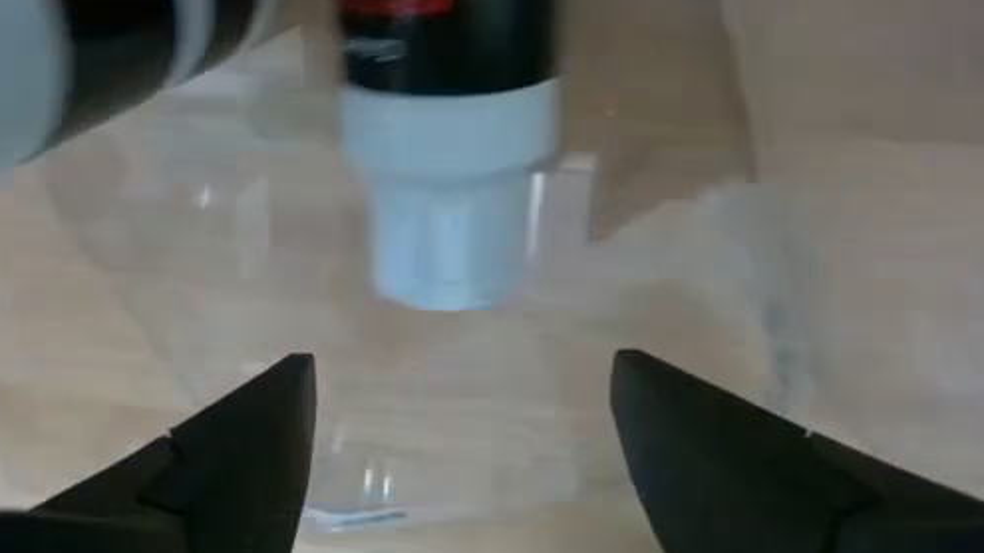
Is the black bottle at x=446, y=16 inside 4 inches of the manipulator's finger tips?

Yep.

